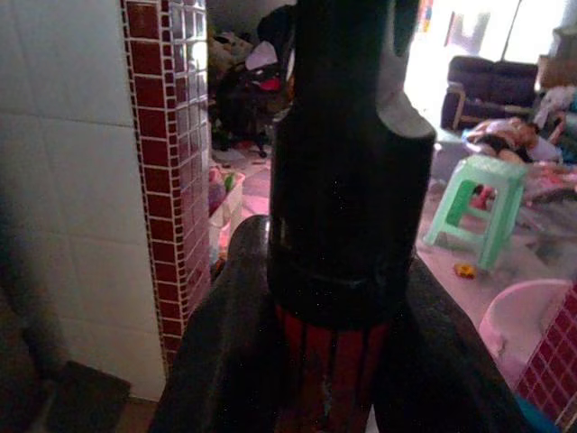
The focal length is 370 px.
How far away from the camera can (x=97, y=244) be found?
76.2 centimetres

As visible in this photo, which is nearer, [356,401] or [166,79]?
[356,401]

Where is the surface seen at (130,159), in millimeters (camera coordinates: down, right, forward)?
(-103, -286, 653)

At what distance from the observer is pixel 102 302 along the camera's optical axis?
83.8 cm

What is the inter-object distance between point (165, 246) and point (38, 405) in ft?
1.725

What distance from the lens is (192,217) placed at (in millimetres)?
753

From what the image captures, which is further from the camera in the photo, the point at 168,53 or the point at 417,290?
the point at 168,53

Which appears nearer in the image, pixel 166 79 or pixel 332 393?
pixel 332 393

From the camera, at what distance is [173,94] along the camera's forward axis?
1.932 feet

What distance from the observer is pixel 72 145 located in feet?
2.176

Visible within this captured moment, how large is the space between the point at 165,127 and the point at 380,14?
0.613m

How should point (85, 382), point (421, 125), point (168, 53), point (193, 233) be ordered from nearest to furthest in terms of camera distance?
point (421, 125)
point (168, 53)
point (193, 233)
point (85, 382)

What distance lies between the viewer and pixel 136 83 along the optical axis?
1.921 feet

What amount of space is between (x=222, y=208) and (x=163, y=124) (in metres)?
0.476

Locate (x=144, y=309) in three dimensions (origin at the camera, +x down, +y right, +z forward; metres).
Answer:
(0.207, -0.327, 0.821)

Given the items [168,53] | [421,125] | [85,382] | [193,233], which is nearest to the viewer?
[421,125]

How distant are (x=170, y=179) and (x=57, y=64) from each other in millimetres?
255

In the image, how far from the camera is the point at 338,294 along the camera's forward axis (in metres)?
0.056

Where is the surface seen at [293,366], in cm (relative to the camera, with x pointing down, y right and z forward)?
(2.6, 0.0, 6.4)

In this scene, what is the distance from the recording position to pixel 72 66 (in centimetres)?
59.4

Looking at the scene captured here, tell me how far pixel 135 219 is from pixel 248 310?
71.5 centimetres

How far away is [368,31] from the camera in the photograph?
54mm

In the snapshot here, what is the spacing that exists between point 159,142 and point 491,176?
1316 mm
